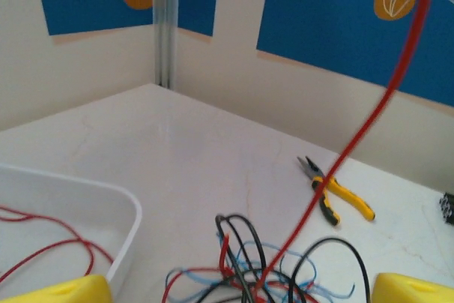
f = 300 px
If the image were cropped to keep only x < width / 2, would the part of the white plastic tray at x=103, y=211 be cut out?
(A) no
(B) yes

A

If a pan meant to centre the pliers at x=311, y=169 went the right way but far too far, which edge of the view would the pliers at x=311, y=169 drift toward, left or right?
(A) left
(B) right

A

